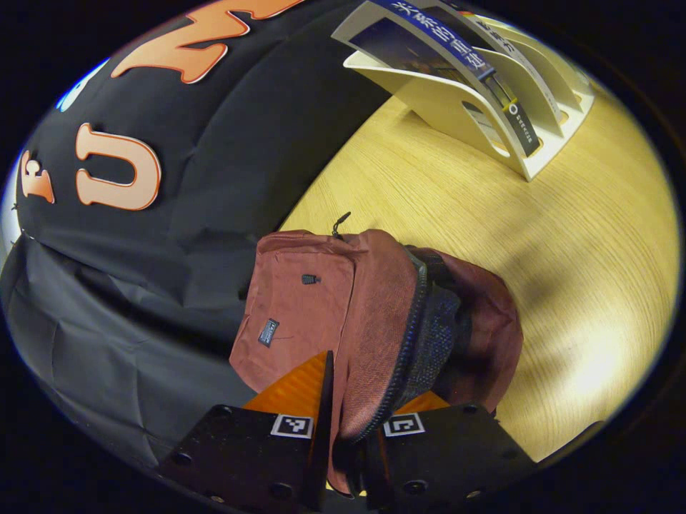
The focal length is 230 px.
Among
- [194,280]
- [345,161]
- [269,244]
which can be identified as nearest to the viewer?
[269,244]

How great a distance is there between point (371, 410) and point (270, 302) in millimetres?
296

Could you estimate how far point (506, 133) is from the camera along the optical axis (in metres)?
0.127

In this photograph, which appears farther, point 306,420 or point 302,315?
point 302,315

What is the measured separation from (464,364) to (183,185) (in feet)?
2.151

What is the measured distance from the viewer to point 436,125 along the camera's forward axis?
28.3 cm

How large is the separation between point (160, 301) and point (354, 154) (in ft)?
2.607

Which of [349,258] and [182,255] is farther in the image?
[182,255]

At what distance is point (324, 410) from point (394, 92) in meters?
0.410

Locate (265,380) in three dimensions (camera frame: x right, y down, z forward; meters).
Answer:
(-0.116, 0.213, 0.284)

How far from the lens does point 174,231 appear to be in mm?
548

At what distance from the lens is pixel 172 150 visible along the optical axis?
34.9 cm

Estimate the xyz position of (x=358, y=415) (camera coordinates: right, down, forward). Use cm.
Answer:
(0.7, 7.8, 7.6)

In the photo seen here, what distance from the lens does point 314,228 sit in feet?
1.734

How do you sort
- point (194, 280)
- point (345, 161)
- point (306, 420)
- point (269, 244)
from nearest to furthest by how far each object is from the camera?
1. point (306, 420)
2. point (269, 244)
3. point (345, 161)
4. point (194, 280)

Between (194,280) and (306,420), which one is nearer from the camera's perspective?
(306,420)

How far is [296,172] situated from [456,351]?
1.879ft

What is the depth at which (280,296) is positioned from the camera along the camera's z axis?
0.332 m

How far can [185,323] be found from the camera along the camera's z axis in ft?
1.987

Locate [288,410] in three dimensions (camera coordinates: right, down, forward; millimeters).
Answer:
(-22, 73, 73)

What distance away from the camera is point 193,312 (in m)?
0.635

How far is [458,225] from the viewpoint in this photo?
0.252 m

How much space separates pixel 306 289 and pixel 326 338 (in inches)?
3.20
